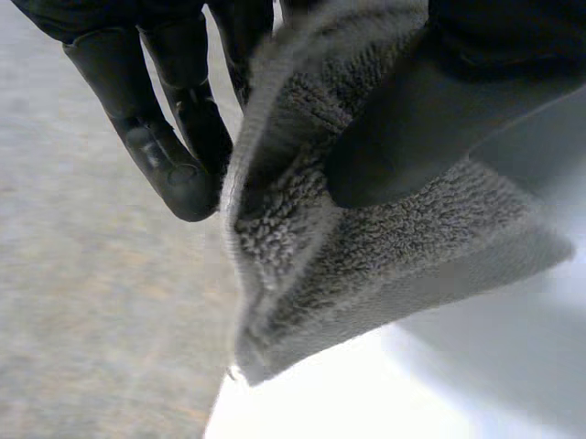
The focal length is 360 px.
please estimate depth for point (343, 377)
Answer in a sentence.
Relative to the camera, point (343, 377) sits at a depth of 318 millimetres.

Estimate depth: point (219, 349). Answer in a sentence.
The range from the camera to point (219, 349) is 583 millimetres.

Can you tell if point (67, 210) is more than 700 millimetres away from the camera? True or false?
false

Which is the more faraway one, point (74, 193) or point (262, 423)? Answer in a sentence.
Ranking point (74, 193) and point (262, 423) by depth, the farther comes out as point (74, 193).

